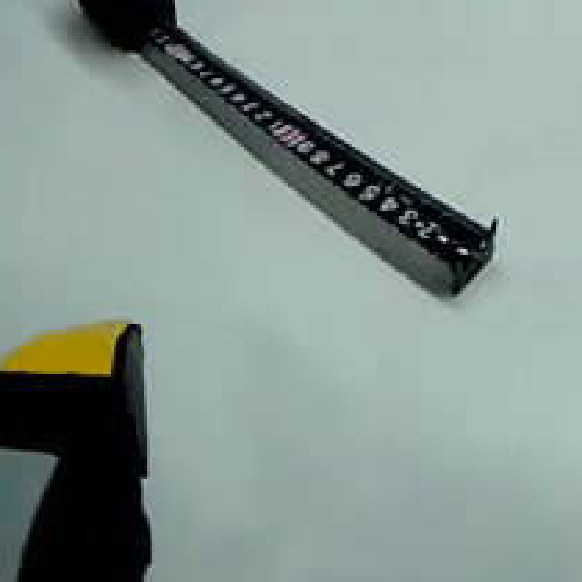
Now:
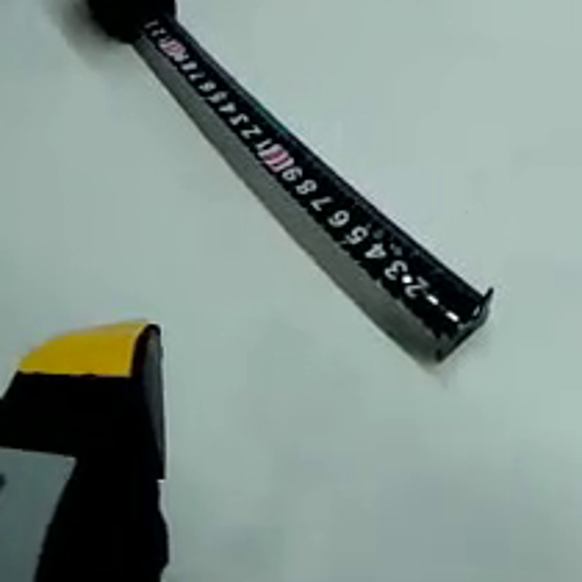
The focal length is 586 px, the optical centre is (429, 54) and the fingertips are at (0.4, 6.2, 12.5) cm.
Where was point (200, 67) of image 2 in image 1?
[210, 67]
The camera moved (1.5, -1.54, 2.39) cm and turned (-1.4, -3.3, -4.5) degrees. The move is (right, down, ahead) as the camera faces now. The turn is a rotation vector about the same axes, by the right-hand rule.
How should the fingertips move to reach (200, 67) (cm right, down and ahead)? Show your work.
Same point in image 1: (210, 67)
Lens distortion: large, but it mostly cancels out here
With the camera's turn undone = (210, 67) rotated by (1.4, 3.3, 4.5) degrees = (248, 37)
Disparity in x = 248 - 200 = 48 px
Pixels from centre = 248 - 429 = -181 px
Depth = (focal length × move right - pixels from centre × move ahead) / disparity = (586 × 1.5 - (-181) × 2.39) / 48 = (879 - (-432.59)) / 48 = 1311.59 / 48 = 27.3 cm
Right of the camera ≈ -11.2 cm
Down from the camera ≈ 0.6 cm
Offset = (right, down, depth) - fingertips = (-11.2, 0.6, 27.3) - (0.4, 6.2, 12.5) = (-11.6, -5.6, 14.8) cm
Between the fingers? no
